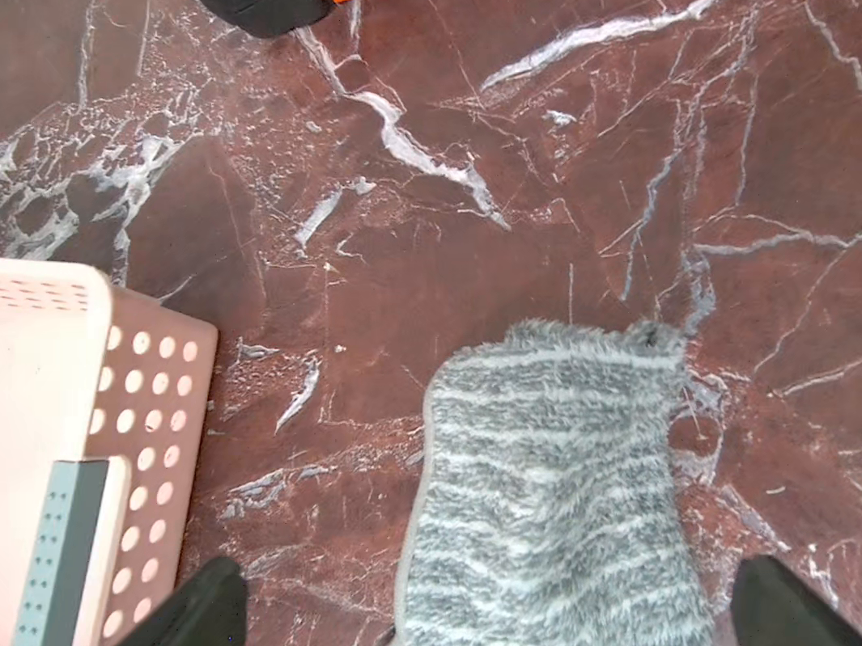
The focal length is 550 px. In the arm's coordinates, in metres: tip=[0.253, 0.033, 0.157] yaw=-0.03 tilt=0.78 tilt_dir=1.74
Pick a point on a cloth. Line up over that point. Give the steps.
Cloth: pixel (550, 517)
Spot straight below the gripper: (545, 519)
Offset right in the picture ≈ 0.002 m
Offset up in the picture ≈ 0.001 m
Picture right, in the arm's axes = (cos(yaw), sin(yaw)) = (cos(-0.03), sin(-0.03)) = (1.000, -0.030)
Picture up, in the arm's axes = (-sin(yaw), cos(yaw)) = (0.030, 1.000)
Move = offset right × picture right + offset up × picture up = 0.002 × (1.000, -0.030) + 0.001 × (0.030, 1.000) = (0.002, 0.001) m
Goal = tip + move = (0.253, 0.033) + (0.002, 0.001) = (0.255, 0.034) m
Length of the move = √(0.002² + 0.001²) = 0.002 m
Lined up before moving (within 0.02 m)? 0.002 < 0.02, so yes
